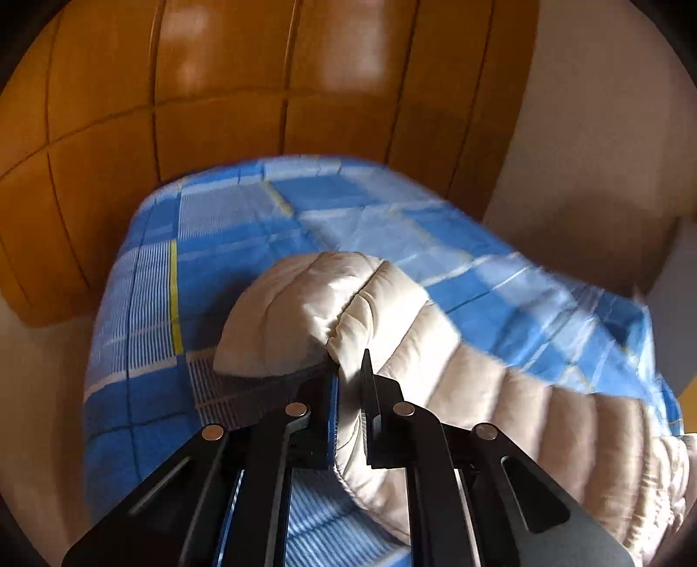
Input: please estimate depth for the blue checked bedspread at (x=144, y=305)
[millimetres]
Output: 191 mm
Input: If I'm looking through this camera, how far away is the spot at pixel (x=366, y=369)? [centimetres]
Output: 10.2 cm
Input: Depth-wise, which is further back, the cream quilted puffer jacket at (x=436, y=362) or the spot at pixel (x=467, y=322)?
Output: The spot at pixel (x=467, y=322)
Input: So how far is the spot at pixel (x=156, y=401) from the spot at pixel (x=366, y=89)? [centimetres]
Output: 94.5 cm
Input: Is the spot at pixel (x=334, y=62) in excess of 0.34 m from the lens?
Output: Yes
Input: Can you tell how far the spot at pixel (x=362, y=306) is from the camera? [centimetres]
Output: 13.2 cm
